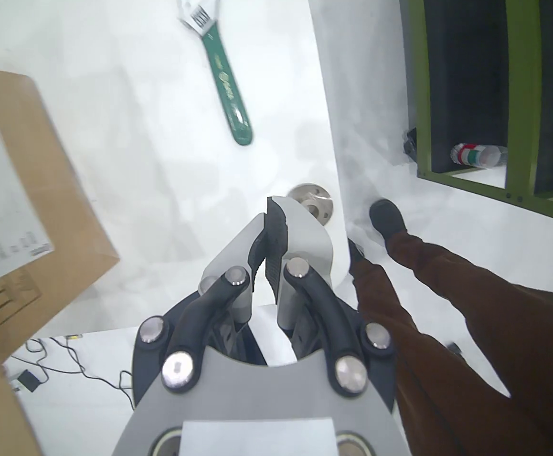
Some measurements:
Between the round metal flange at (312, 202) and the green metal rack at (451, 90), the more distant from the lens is the green metal rack.
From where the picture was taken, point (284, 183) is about 25.5 cm away.
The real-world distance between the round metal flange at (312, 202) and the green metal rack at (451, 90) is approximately 74.3 cm.
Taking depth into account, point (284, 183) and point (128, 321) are 30.5 cm apart.
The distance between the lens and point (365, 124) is 77.7 cm.
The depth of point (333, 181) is 25.3 cm.
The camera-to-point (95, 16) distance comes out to 19.1 cm.
